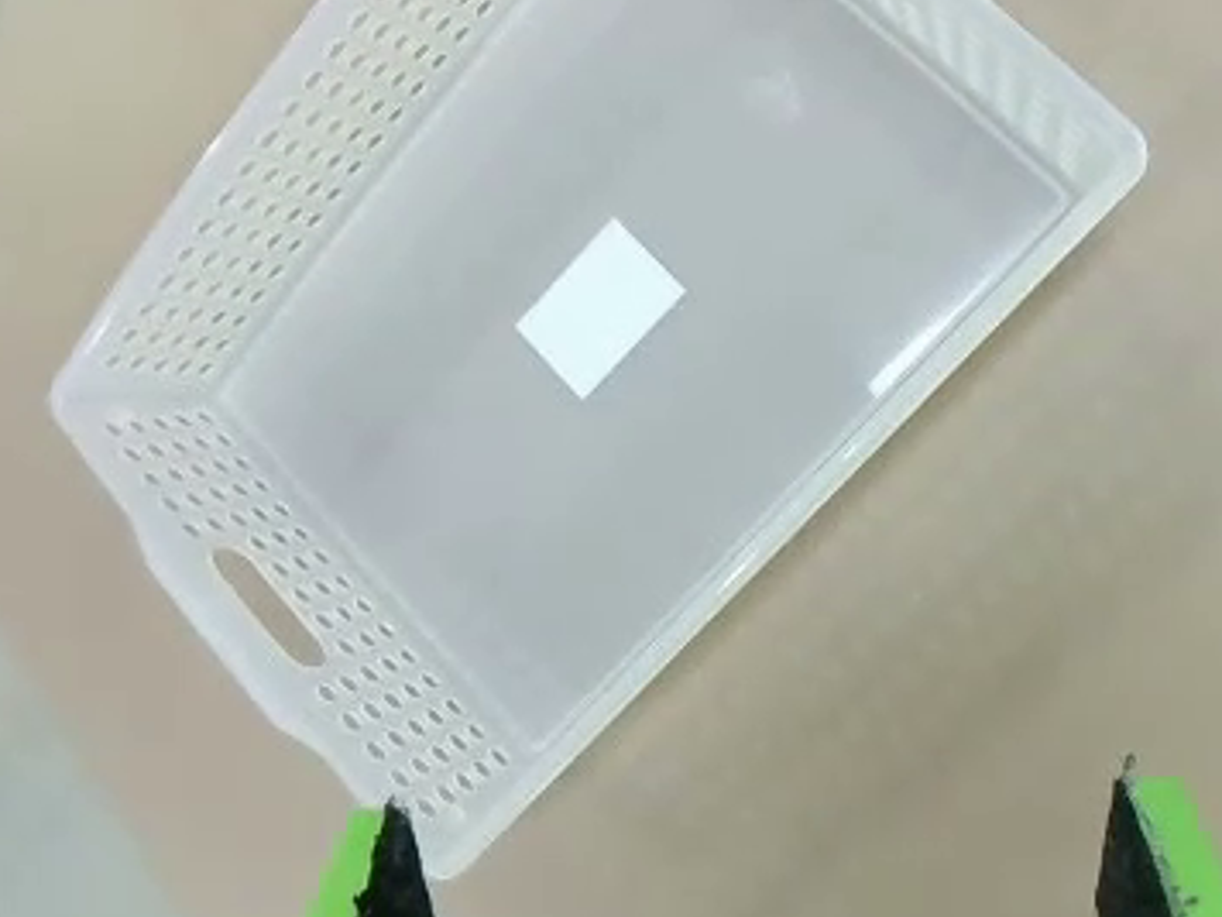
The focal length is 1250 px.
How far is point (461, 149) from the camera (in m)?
0.41
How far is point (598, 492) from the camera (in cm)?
40.9
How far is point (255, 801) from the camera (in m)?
0.46
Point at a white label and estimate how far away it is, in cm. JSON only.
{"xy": [612, 293], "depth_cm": 40.2}
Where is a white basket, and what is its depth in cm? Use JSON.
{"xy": [657, 156], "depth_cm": 39.5}
